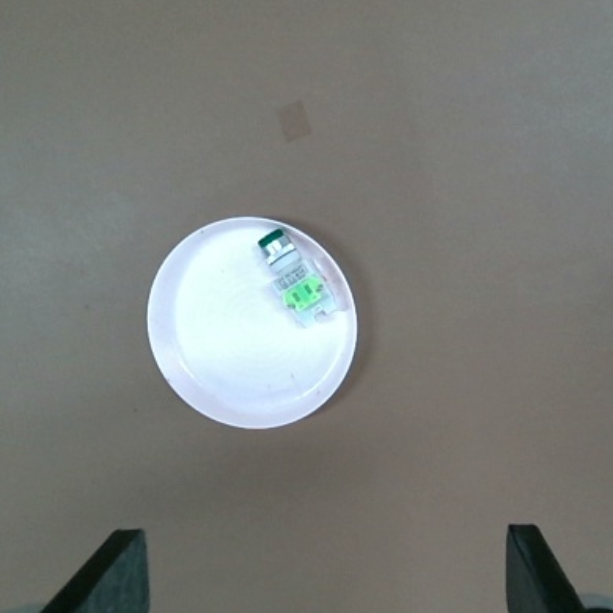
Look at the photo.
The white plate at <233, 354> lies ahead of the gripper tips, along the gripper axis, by 0.383 metres.
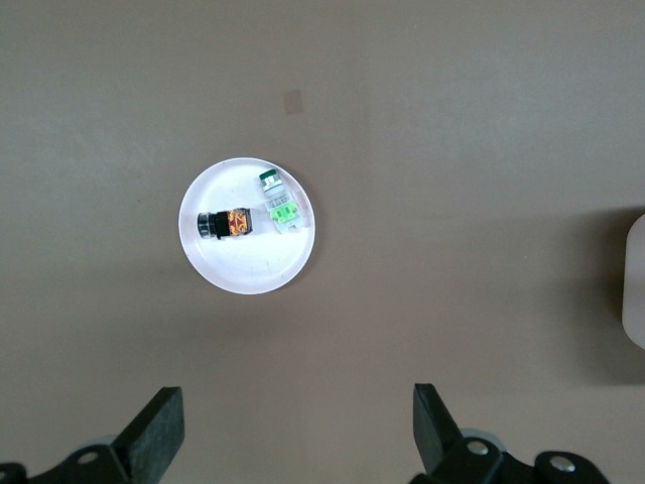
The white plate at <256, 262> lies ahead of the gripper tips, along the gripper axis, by 0.387 metres.
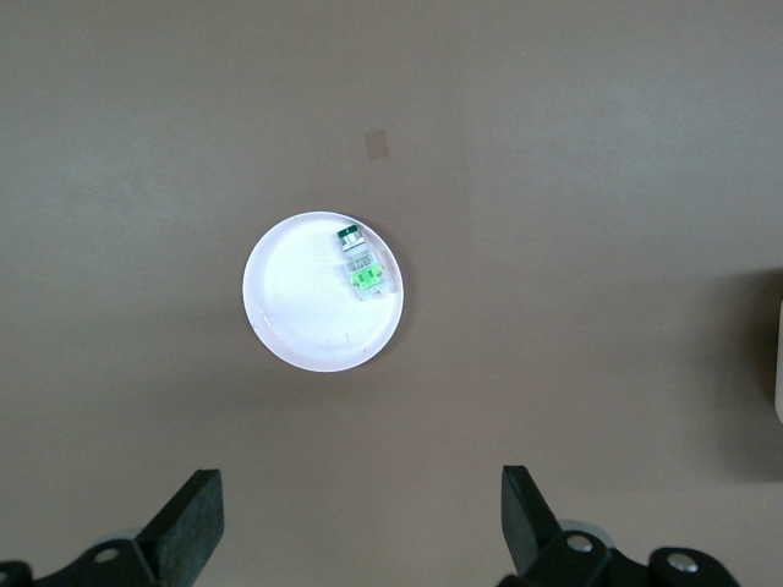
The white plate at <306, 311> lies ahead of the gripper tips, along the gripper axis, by 0.400 metres.
